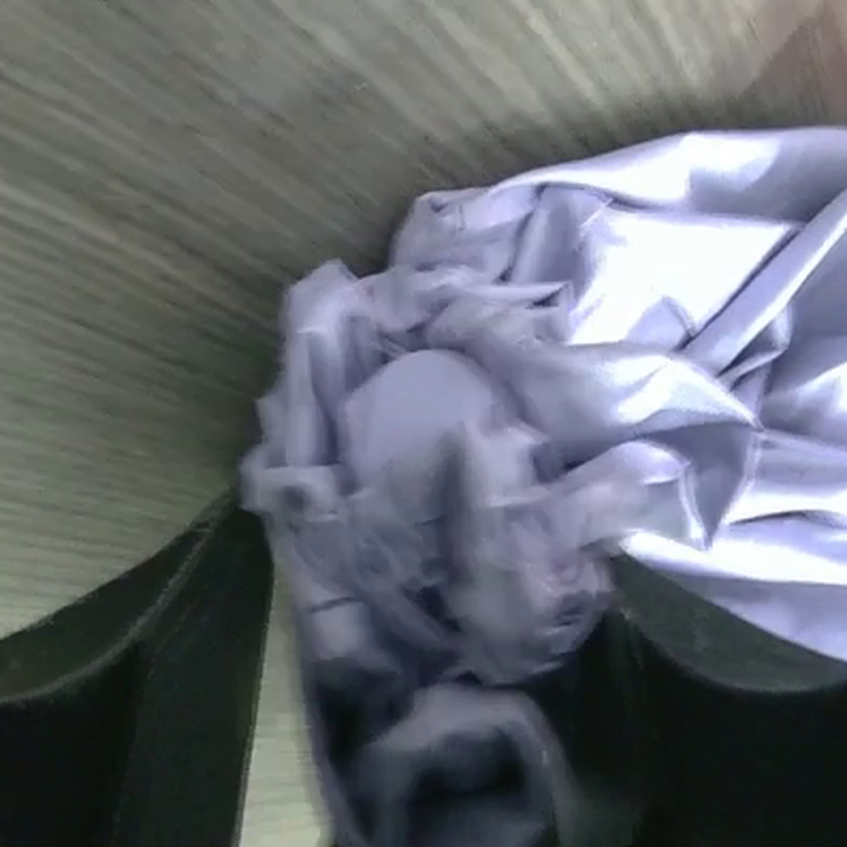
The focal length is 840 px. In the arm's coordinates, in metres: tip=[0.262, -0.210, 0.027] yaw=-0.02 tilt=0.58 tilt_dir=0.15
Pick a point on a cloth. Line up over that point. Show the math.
Cloth: at (739, 359)
Spot straight below the gripper: (349, 448)
Error right in the picture ≈ 0.063 m
Error up in the picture ≈ 0.018 m
Picture right, in the arm's axes = (cos(yaw), sin(yaw)) = (cos(-0.02), sin(-0.02)) = (1.000, -0.020)
Picture up, in the arm's axes = (-sin(yaw), cos(yaw)) = (0.020, 1.000)
Move = error right × picture right + error up × picture up = 0.063 × (1.000, -0.020) + 0.018 × (0.020, 1.000) = (0.063, 0.017) m
Goal = tip + move = (0.262, -0.210) + (0.063, 0.017) = (0.325, -0.193) m
Length of the move = √(0.063² + 0.017²) = 0.065 m
Lined up before moving (within 0.02 m)? 0.065 ≥ 0.02, so no
